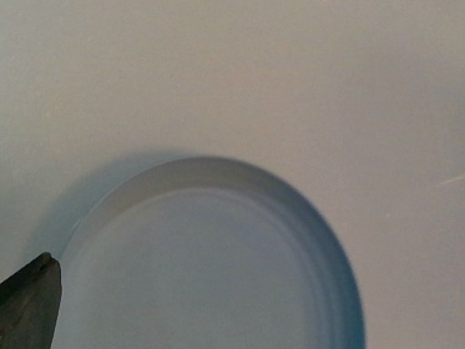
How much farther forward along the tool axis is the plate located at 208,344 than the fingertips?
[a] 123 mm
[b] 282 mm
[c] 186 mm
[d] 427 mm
[a] 123 mm
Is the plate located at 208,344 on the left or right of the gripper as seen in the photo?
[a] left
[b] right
[a] left
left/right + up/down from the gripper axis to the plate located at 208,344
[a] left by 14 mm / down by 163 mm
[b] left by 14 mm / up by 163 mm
[a] left by 14 mm / down by 163 mm
